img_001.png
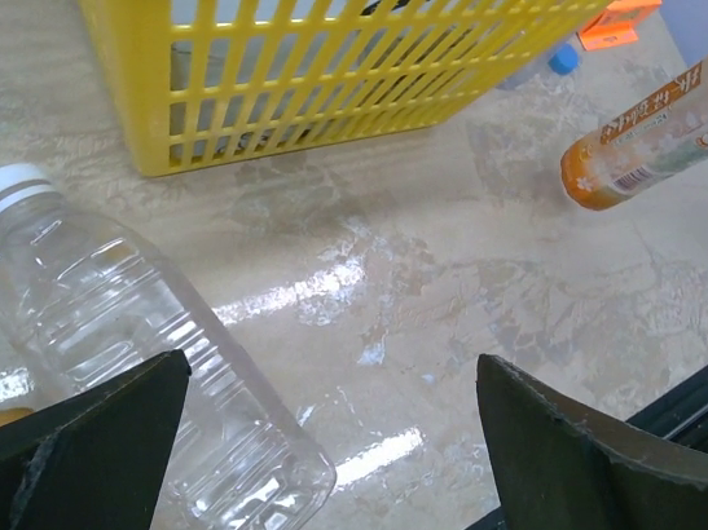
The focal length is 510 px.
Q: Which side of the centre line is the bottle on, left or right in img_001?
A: left
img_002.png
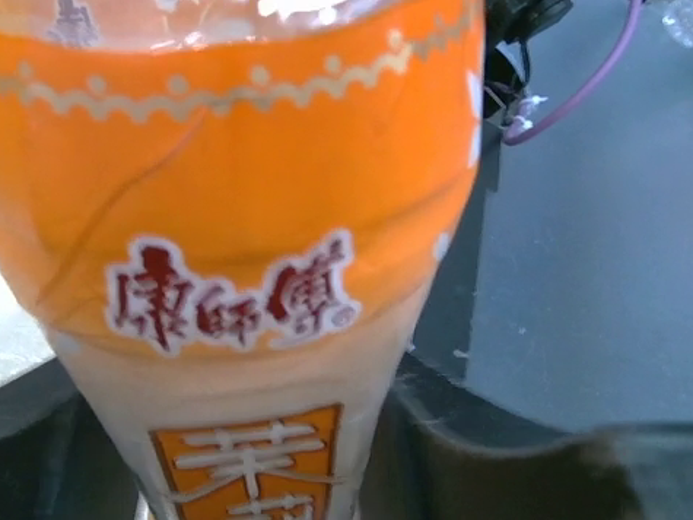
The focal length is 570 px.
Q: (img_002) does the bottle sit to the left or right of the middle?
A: left
